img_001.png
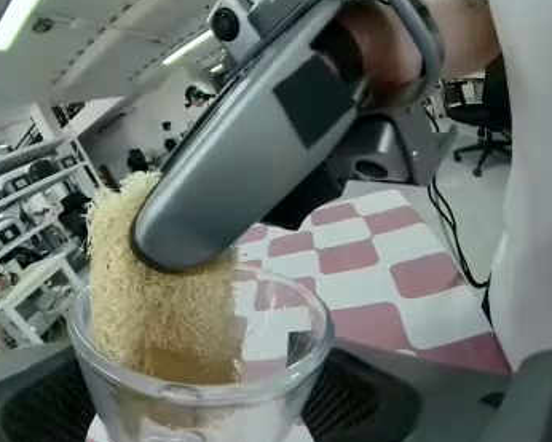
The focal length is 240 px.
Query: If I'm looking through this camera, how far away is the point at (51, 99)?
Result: 2.31 m
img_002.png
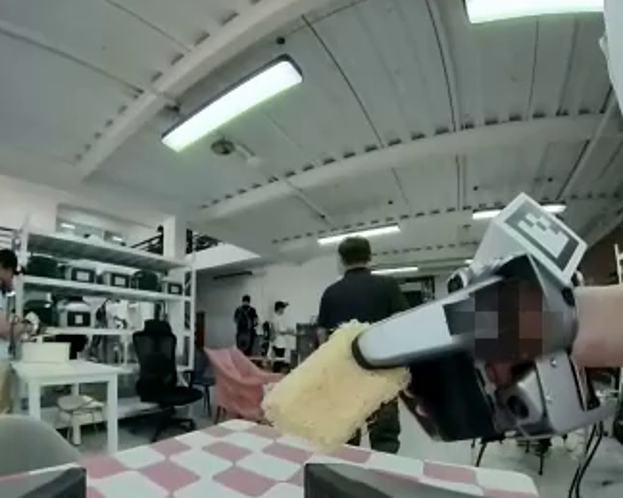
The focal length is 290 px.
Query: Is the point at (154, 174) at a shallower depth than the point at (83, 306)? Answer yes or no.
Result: no
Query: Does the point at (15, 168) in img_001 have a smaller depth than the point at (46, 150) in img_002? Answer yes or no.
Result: yes
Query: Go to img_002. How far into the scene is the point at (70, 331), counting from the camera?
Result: 1.75 m
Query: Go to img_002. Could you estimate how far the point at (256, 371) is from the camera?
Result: 2.83 m
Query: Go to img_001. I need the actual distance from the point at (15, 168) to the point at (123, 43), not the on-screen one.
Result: 2.43 m
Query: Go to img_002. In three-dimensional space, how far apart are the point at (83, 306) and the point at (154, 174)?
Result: 1.81 m
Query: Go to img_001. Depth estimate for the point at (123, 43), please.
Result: 2.62 m
